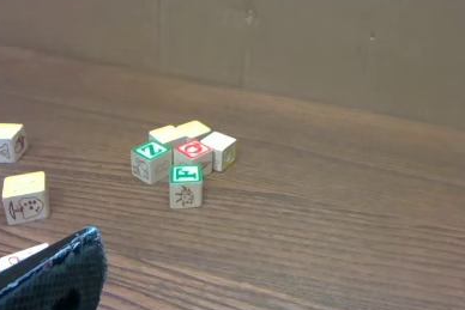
Would the fingertips end up short of the green-topped cube located at (151, 155) if the gripper moved forward exactly 0.4 metres? -> Nope.
For avoiding the green-topped cube located at (151, 155), which lateral direction is correct for the gripper? -> right
Should a helper move the block located at (4, 137) left or right, as seen here, to put it in line with the gripper? -> right
